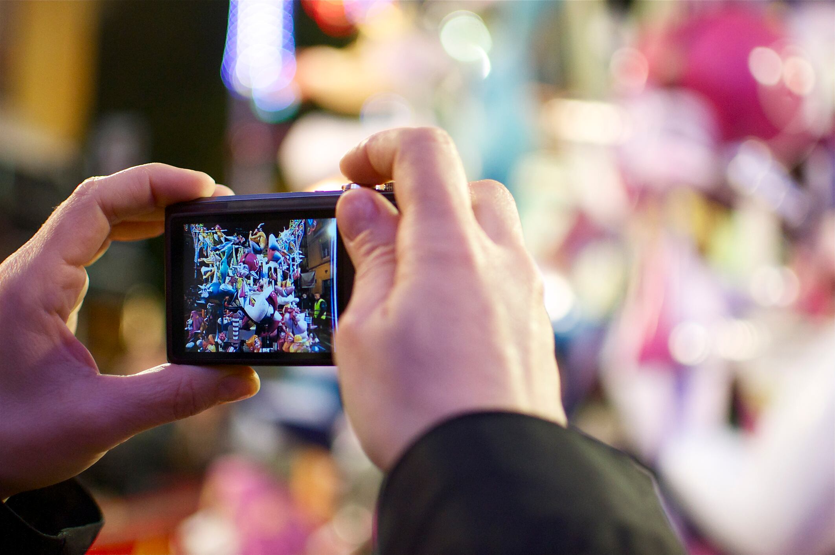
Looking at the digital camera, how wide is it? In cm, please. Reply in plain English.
My estimate is 9.0 cm.
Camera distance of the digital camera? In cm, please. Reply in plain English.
Approximately 22.3 cm.
